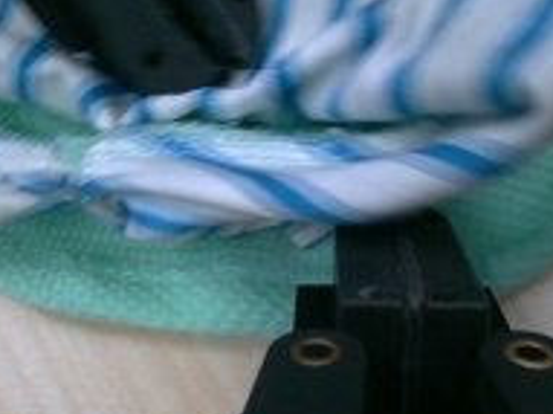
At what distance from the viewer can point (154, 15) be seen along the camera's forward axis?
3.77 inches

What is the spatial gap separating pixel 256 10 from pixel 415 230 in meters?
0.04

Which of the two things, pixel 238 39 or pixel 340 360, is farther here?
pixel 238 39

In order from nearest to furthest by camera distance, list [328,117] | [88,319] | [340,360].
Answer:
[340,360] → [328,117] → [88,319]

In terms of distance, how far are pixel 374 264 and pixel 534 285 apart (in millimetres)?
40

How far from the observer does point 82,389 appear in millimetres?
118

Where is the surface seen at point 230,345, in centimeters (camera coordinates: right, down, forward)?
(-0.8, 2.3, 10.7)

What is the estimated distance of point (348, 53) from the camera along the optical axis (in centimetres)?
8.3

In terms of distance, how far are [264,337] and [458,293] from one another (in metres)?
0.04

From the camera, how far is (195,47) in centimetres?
9.5

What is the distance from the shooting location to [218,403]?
4.45 inches

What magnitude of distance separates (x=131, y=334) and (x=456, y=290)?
2.60 inches

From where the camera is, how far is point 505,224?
10.1cm

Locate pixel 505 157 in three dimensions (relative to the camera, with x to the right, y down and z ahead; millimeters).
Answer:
(28, -6, 75)

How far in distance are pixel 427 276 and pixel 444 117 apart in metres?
0.02

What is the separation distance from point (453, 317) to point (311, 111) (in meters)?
0.03

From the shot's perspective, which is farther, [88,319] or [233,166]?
[88,319]

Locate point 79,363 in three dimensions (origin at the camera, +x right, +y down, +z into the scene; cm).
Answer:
(-3.6, 2.9, 12.0)

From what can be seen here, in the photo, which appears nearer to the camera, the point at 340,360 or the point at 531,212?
the point at 340,360

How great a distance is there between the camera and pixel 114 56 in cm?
9.6

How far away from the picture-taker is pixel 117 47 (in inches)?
3.71

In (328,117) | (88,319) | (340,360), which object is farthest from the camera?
(88,319)

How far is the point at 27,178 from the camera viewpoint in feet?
0.33
